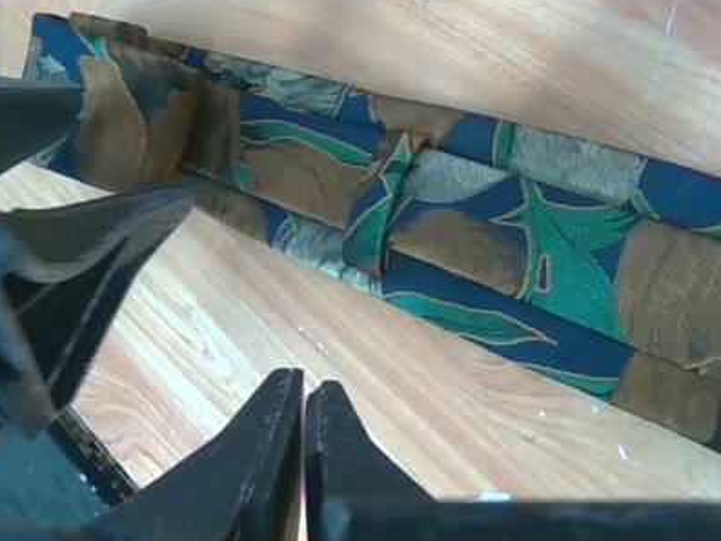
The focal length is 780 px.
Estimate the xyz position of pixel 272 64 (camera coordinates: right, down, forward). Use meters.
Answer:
(-0.030, -0.070, 0.269)

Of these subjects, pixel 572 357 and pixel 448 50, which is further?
pixel 448 50

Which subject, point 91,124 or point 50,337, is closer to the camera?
point 50,337

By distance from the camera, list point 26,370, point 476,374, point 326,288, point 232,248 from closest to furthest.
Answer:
point 26,370 → point 476,374 → point 326,288 → point 232,248

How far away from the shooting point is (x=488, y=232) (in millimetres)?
222

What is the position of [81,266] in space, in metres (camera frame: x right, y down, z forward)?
(-0.063, -0.001, 0.173)

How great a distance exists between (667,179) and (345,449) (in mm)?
135

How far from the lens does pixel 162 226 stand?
0.769 feet

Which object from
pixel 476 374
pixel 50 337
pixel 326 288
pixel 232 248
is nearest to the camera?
pixel 50 337

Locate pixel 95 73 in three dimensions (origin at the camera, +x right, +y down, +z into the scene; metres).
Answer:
(-0.086, -0.063, 0.250)

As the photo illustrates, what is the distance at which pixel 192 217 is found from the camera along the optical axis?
30.3 cm

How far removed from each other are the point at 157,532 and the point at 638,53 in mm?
184

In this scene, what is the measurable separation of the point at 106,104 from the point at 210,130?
4.0 centimetres

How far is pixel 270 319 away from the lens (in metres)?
0.288

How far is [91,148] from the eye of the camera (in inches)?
9.95

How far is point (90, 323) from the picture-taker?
214 millimetres

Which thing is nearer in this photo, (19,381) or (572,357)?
(19,381)

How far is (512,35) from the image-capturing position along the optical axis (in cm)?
22.7

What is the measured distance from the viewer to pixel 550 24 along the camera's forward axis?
0.724 ft

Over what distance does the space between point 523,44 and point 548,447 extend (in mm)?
118

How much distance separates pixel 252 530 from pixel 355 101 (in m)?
0.184

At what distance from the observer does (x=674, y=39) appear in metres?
0.204

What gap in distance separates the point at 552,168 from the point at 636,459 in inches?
3.36
